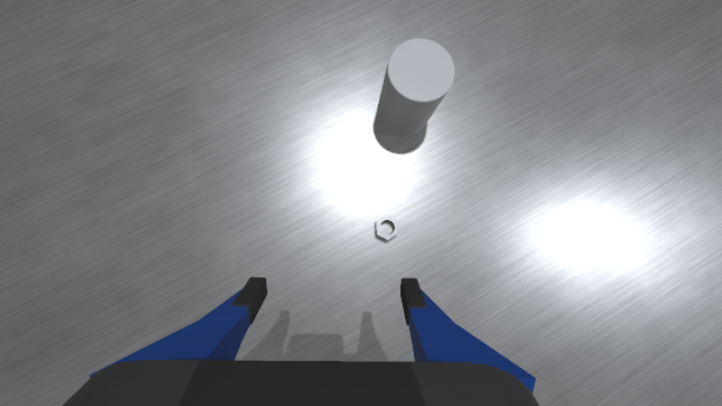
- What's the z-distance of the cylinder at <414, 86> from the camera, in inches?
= 7.0
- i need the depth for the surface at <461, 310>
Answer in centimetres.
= 22.1
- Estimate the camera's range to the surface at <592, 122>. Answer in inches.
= 9.7
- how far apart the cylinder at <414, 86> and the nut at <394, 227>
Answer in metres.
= 0.098
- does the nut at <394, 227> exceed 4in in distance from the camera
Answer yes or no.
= yes
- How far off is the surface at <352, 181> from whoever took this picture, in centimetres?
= 22.9
